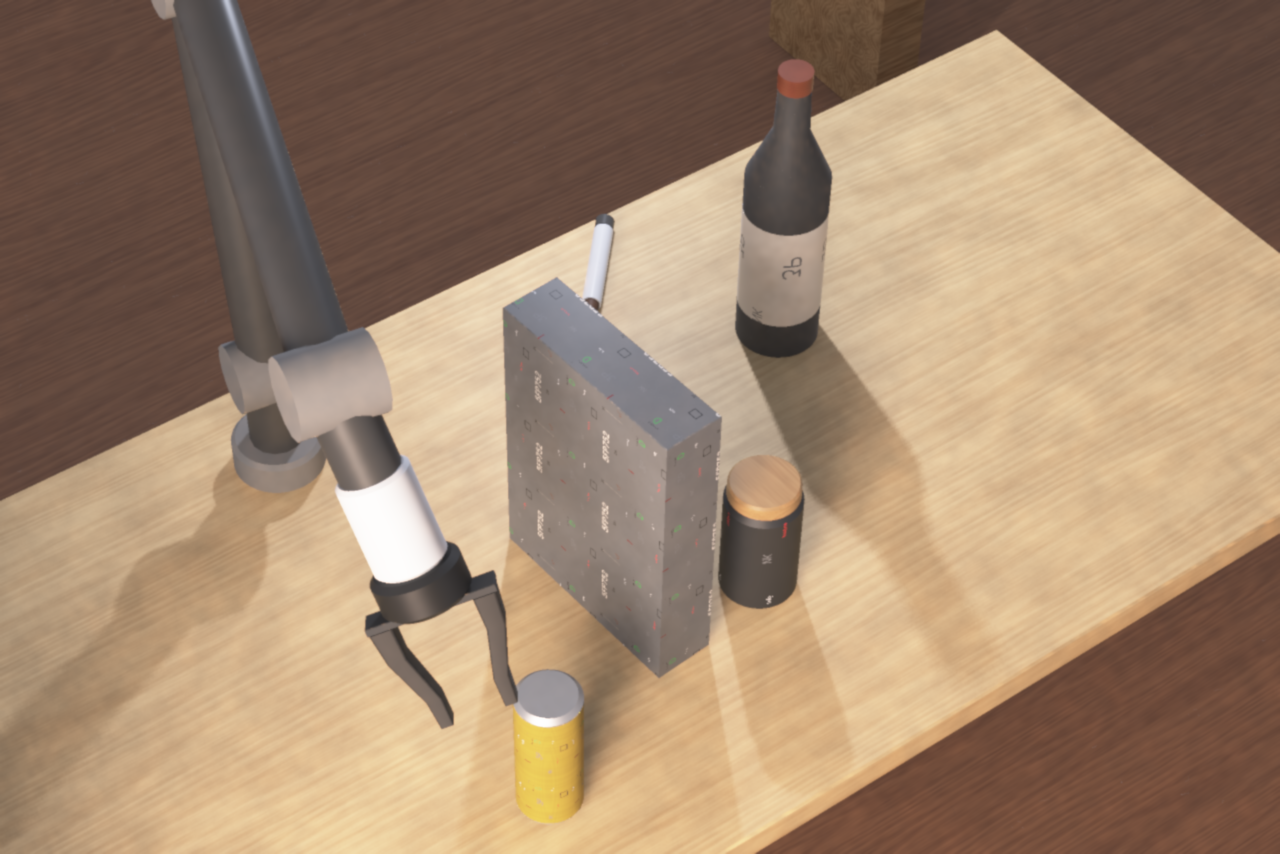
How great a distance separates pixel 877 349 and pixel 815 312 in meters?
0.072

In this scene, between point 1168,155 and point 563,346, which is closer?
point 563,346

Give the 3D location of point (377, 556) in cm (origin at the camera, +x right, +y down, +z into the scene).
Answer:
(-18.0, 8.9, 180.7)

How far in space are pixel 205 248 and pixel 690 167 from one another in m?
0.644

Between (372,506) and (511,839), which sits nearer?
(372,506)

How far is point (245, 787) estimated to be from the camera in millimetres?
2054

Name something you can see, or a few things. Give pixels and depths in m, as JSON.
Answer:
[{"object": "box", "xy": [610, 474], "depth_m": 2.023}, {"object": "marker", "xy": [598, 260], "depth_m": 2.438}]

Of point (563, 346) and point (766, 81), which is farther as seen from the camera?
point (766, 81)

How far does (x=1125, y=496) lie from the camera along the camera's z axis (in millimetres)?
2275

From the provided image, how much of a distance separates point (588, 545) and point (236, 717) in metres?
0.311

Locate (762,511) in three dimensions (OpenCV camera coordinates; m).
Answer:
(0.097, 0.067, 2.091)

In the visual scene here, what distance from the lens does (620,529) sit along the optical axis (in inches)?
80.93

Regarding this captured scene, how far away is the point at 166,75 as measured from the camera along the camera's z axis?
3.602 meters

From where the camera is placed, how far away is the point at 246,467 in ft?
7.364

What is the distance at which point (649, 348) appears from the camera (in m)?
2.387

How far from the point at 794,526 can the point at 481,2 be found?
1777 millimetres

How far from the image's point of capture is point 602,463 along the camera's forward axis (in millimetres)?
2025

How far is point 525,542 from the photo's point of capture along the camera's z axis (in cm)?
220.9
